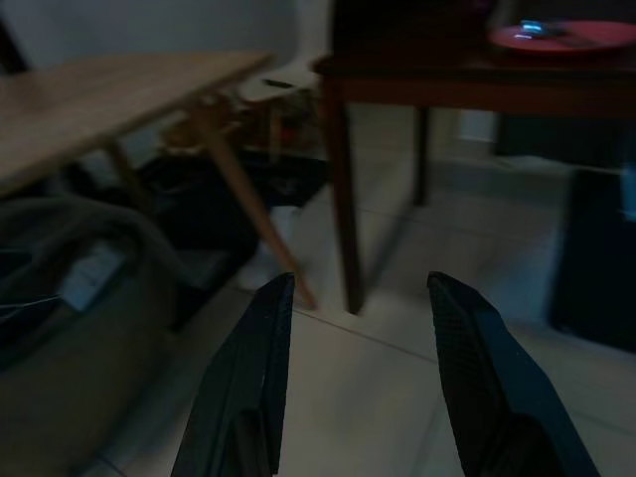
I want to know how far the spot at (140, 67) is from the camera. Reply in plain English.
The camera's distance to the spot at (140, 67) comes out to 84.1cm.

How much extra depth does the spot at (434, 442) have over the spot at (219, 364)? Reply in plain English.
The spot at (434, 442) is more remote from the camera than the spot at (219, 364) by 68.4cm.

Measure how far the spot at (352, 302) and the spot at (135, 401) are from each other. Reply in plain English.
Measured in 3D, the distance from the spot at (352, 302) to the spot at (135, 401) is 55.2cm.

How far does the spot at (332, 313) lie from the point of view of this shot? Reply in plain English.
Seen from the camera, the spot at (332, 313) lies at a depth of 104.4cm.

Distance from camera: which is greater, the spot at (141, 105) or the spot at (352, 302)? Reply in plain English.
Of the spot at (141, 105) and the spot at (352, 302), the one with the larger depth is the spot at (352, 302).

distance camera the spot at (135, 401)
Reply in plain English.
From the lens, the spot at (135, 401) is about 90.9cm away.

